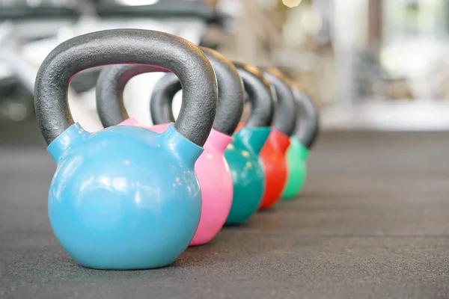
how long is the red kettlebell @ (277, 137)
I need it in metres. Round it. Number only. 0.2
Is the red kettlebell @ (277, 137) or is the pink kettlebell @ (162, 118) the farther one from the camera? red kettlebell
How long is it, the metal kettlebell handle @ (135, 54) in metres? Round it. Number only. 0.2
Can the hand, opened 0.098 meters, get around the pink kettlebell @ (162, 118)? No
